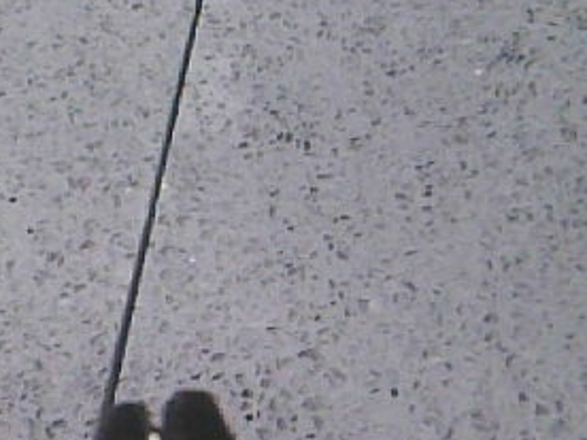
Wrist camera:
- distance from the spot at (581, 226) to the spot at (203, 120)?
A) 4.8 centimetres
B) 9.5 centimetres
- B
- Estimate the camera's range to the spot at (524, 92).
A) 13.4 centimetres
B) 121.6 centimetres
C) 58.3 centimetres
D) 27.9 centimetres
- D
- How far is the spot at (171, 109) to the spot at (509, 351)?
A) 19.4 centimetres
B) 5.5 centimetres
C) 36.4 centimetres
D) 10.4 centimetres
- D
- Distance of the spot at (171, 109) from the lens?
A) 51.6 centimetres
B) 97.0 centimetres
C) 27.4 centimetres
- C
